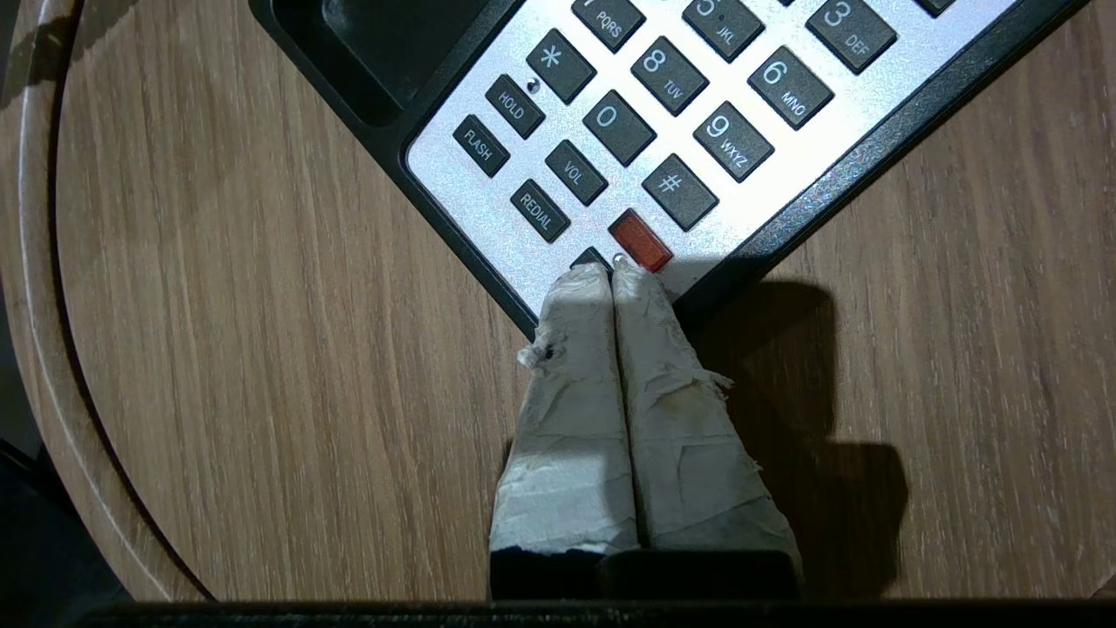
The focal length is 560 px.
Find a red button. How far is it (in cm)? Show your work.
Position in the image: (637, 238)
Edges: (618, 218), (662, 266)
Apparent span = √((662 − 618)² + (266 − 218)²) = 65 px
Physical span ≈ 1.5 cm
Depth = focal length × physical span / apparent span = 560 × 1.5 / 65 = 12.9 cm
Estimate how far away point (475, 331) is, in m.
0.172
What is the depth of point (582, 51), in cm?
13.0
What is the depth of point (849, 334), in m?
0.151
